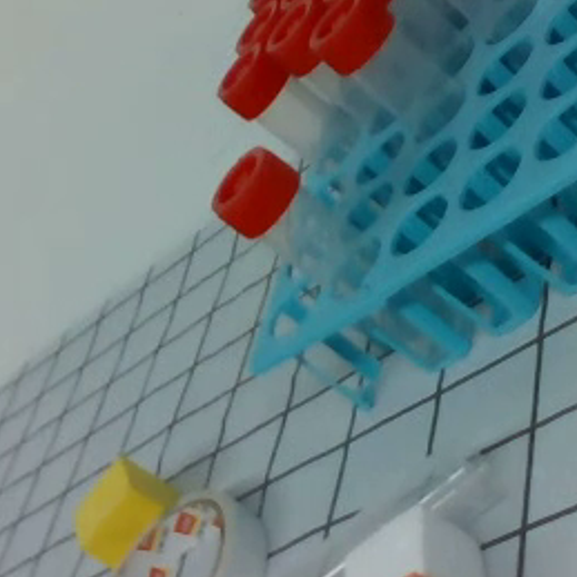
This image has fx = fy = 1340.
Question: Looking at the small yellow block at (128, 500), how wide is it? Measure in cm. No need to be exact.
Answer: 4 centimetres

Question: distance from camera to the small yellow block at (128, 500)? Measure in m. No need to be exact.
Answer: It's about 0.57 metres away.

